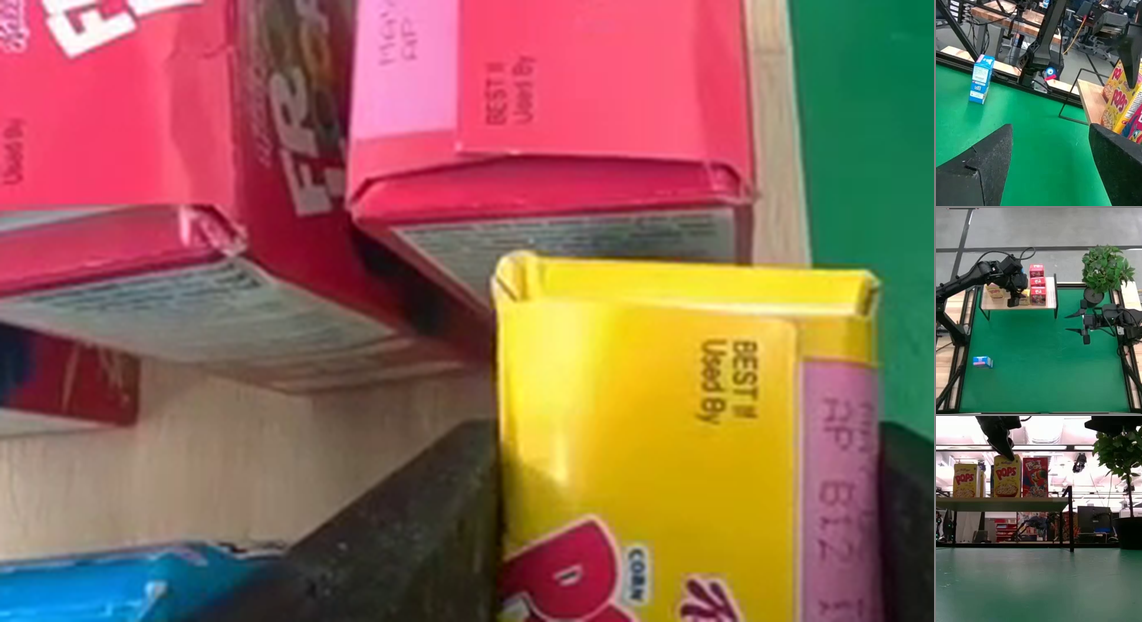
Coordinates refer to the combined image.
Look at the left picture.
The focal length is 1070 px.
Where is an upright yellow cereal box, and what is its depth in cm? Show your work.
Location: (672, 567)
Endpoints: (505, 557), (879, 557)
Apparent size = 879 - 505 = 374 px
Actual size ~ 3.3 cm
Depth = focal length * actual size / apparent size = 1070 * 3.3 / 374 = 9.4 cm
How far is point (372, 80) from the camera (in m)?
0.111
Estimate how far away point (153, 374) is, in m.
0.237
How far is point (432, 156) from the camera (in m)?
0.108
